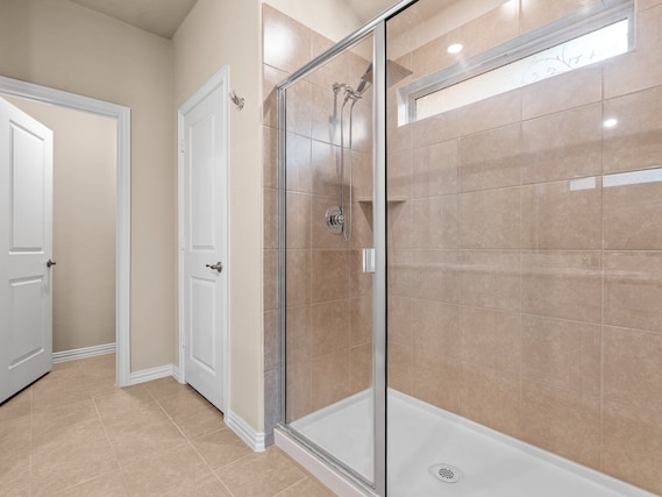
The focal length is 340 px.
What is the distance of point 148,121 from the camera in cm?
275

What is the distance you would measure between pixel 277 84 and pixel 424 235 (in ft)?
3.71

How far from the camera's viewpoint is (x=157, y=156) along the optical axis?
279 cm

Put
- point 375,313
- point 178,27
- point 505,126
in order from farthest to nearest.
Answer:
point 178,27, point 505,126, point 375,313

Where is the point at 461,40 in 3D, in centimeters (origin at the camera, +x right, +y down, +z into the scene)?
(62, -99, 165)

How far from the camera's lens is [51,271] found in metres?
2.93

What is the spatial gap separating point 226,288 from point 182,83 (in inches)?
69.4

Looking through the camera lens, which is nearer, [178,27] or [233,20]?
[233,20]

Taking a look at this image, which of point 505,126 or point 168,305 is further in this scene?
point 168,305

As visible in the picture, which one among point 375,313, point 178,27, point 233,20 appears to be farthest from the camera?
point 178,27

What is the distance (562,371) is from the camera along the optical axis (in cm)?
159

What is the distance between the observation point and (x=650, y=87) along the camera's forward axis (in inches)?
49.4

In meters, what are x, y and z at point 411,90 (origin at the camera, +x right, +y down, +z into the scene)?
(0.37, -0.72, 1.58)

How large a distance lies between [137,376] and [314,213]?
204 centimetres

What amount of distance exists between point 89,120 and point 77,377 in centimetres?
236

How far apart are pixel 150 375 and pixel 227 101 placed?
2.16 metres

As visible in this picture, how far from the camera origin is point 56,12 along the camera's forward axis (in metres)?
2.36

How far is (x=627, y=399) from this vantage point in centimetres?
141

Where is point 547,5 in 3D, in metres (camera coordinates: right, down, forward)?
(0.93, -1.05, 1.49)

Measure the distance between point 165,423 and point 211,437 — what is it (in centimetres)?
36

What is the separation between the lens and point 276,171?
6.17 ft

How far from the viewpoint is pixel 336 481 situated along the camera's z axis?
1489 millimetres

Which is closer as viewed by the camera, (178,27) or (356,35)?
(356,35)
